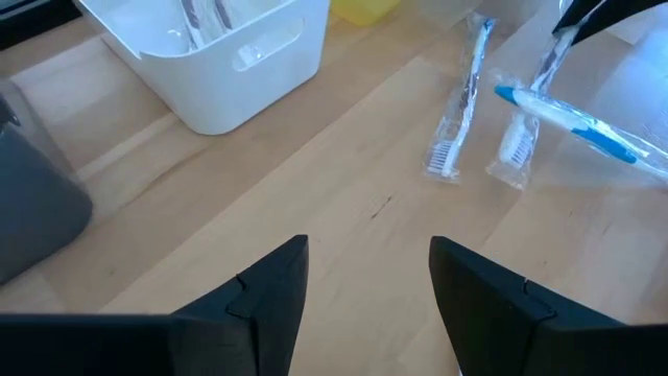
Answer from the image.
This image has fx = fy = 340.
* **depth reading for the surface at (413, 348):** 7.6 inches
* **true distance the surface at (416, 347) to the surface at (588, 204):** 6.6 inches
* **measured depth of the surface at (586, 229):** 9.2 inches
